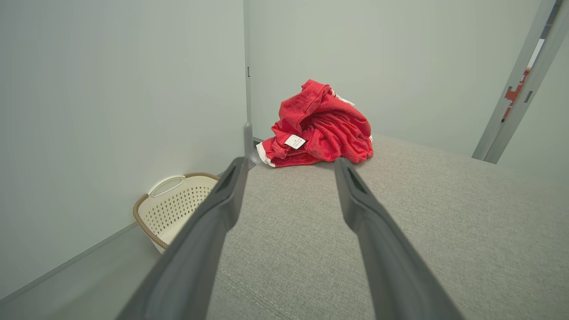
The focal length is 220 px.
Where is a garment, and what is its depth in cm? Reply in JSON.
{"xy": [321, 118], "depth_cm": 41.9}
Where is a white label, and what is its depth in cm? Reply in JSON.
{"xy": [295, 141], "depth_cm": 39.8}
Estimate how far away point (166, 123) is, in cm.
61.8
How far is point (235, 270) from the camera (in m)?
0.251
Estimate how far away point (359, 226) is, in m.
0.080
